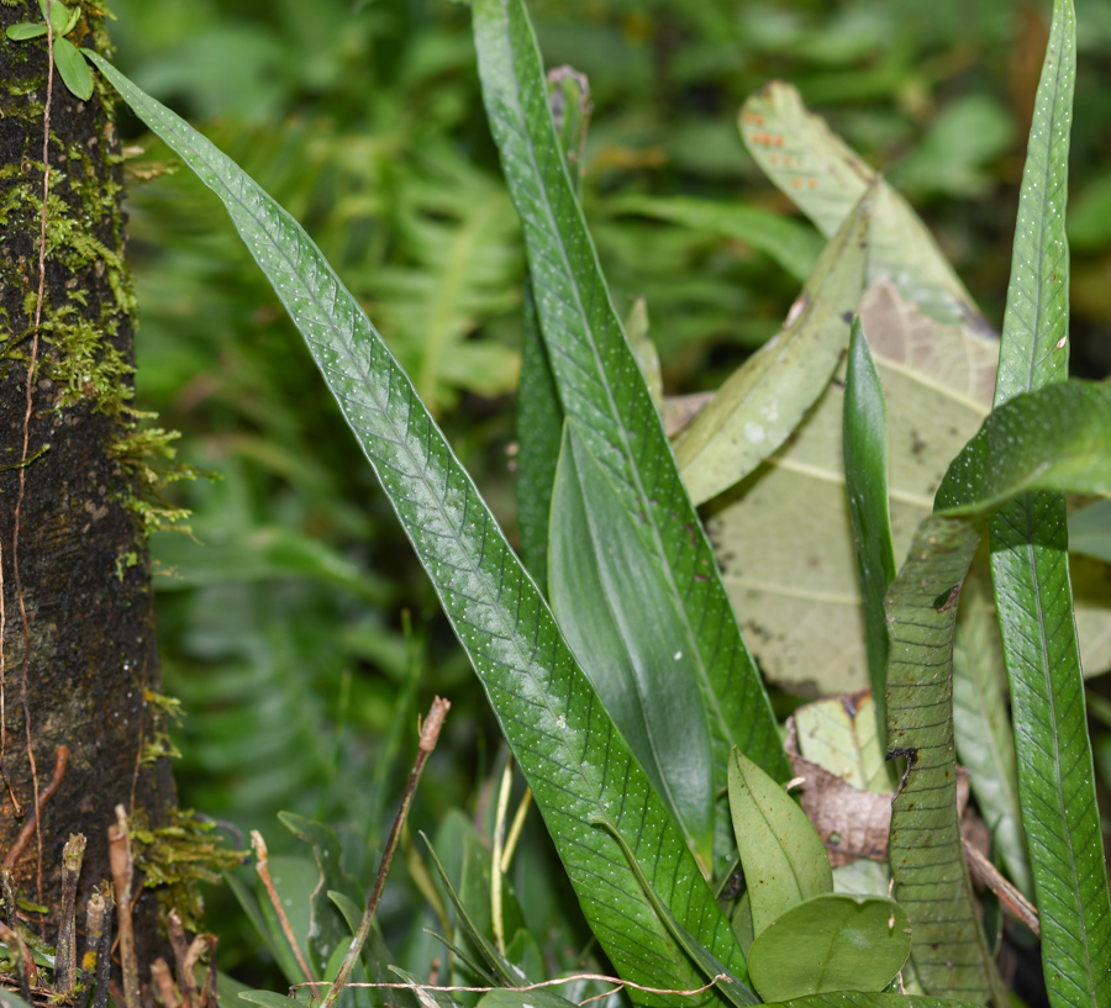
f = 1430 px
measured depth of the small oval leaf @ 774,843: 0.38 metres
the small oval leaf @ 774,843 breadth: 0.02 metres
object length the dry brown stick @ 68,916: 0.04 metres
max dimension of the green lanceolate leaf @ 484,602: 0.29 metres
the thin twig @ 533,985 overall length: 0.12 metres
